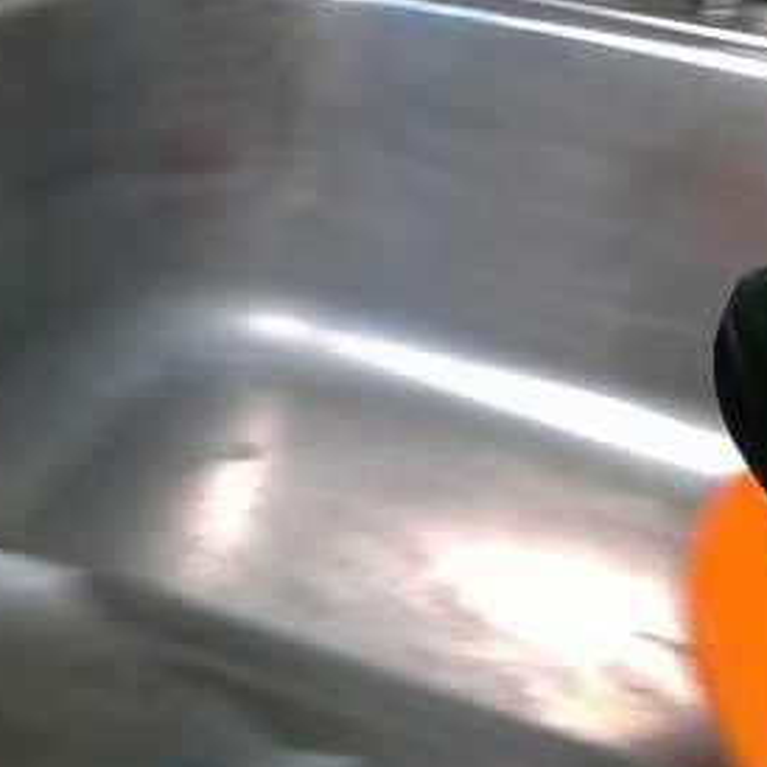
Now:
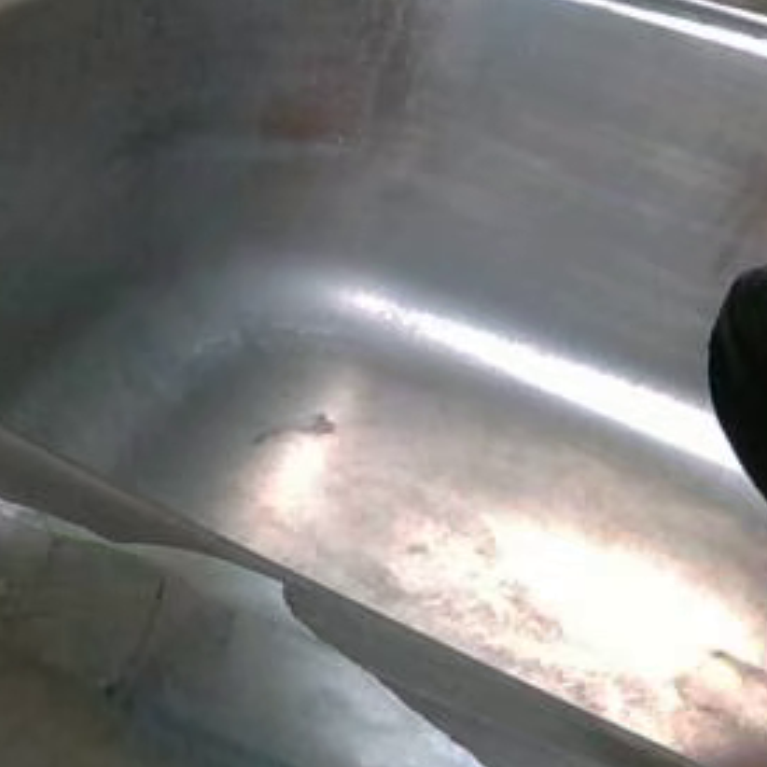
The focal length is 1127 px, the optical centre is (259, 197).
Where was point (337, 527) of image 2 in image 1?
[264, 549]
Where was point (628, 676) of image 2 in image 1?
[554, 664]
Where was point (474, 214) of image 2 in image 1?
[378, 230]
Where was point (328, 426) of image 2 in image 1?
[252, 452]
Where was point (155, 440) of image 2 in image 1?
[77, 482]
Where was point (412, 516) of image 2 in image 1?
[338, 531]
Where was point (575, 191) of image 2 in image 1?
[472, 199]
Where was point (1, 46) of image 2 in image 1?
out of view
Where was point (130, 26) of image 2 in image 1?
[9, 76]
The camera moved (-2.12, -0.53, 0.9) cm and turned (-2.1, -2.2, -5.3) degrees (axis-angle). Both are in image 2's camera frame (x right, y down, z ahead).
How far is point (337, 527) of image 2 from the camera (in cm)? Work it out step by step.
Match in image 1: (264, 549)
Lens distortion: small
With the camera's turn undone = (264, 549) rotated by (2.1, 2.2, 5.3) degrees = (277, 505)
Parallax in x = 277 − 337 = -60 px
Pixels from centre = 277 − 259 = 18 px
Depth = (focal length × move right − pixels from centre × move ahead) / parallax = (1127 × (-2.12) − 18 × 0.9) / (-60) = (-2389.24 − 16.2) / (-60) = -2405.44 / (-60) = 40.1 cm
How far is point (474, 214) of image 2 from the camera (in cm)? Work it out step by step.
Match in image 1: (378, 230)
Lens distortion: small
With the camera's turn undone = (378, 230) rotated by (2.1, 2.2, 5.3) degrees = (420, 202)
Parallax in x = 420 − 474 = -54 px
Pixels from centre = 420 − 259 = 161 px
Depth = (focal length × move right − pixels from centre × move ahead) / parallax = (1127 × (-2.12) − 161 × 0.9) / (-54) = (-2389.24 − 144.9) / (-54) = -2534.14 / (-54) = 46.9 cm
